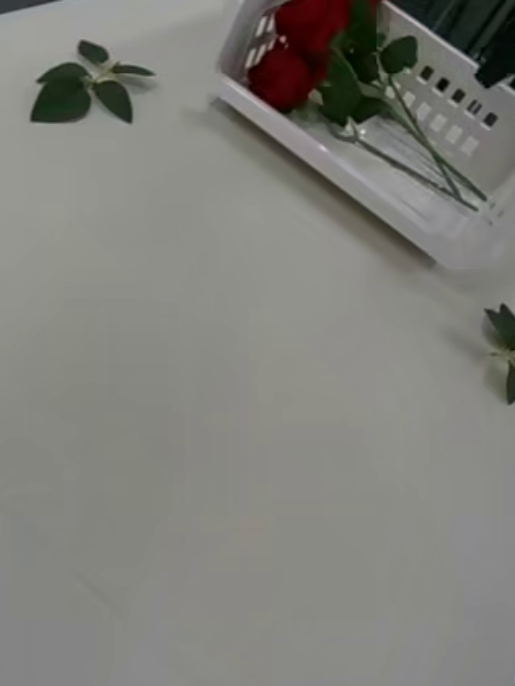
**The surface at <233, 70> farther than the surface at <0, 263> by?**
Approximately 9.3 inches.

**The surface at <36, 31> farther than the surface at <349, 545> by?**
Approximately 7.9 inches.

**What's the camera's distance to the surface at <127, 408>?**
Approximately 17.0 inches.

